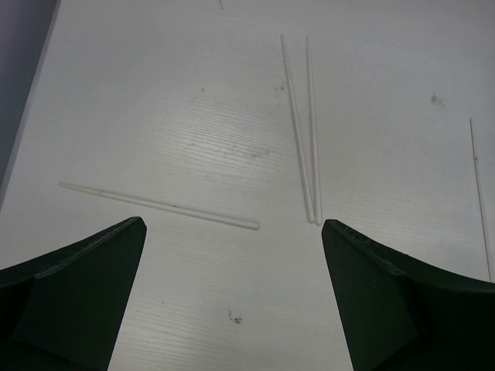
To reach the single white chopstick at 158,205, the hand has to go left.
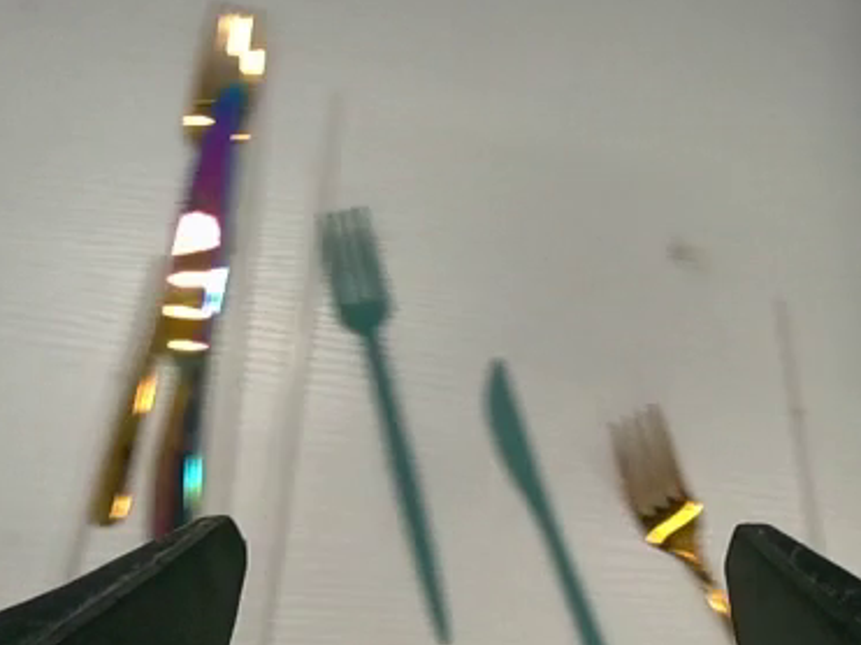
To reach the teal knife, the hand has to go right.
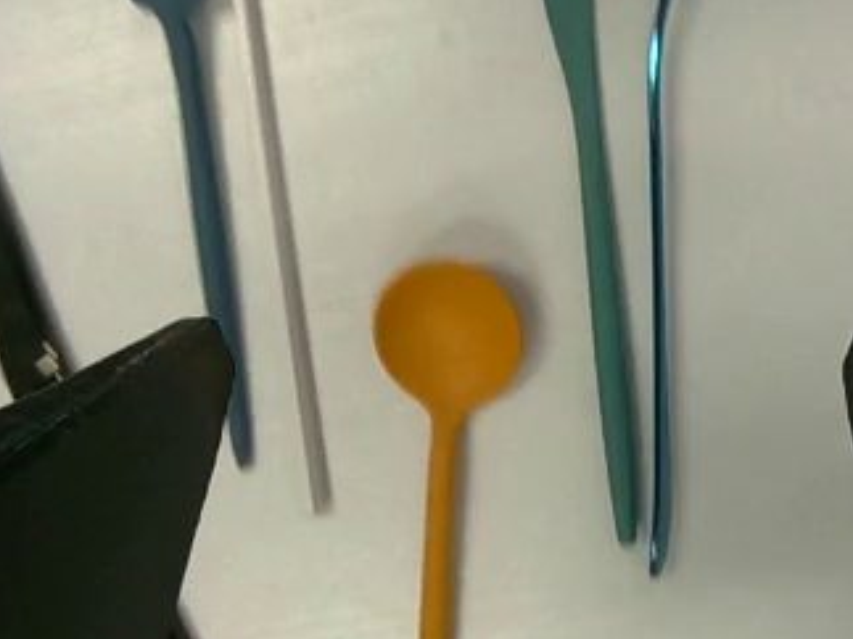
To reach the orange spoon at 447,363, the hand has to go left.
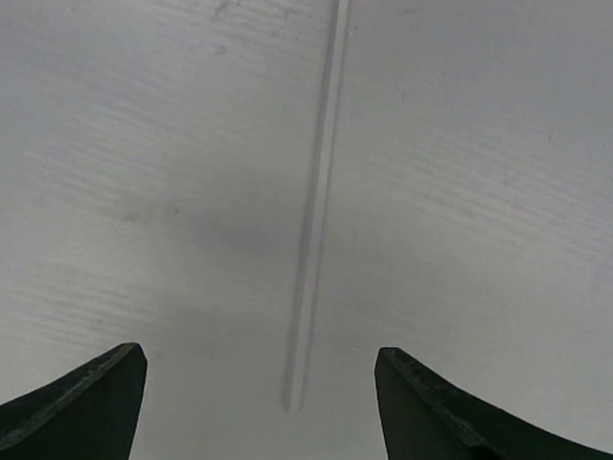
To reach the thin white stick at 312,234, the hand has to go right.
